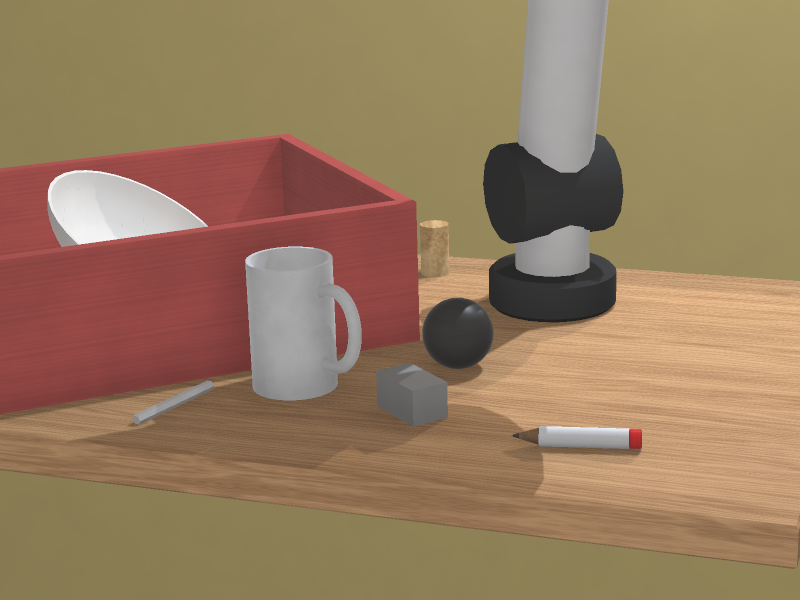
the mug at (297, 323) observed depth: 1.27 metres.
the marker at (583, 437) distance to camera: 1.17 metres.
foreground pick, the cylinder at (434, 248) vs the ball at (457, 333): The ball.
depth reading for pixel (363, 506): 1.15 metres.
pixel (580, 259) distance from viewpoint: 1.45 metres.
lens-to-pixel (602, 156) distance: 1.43 metres.
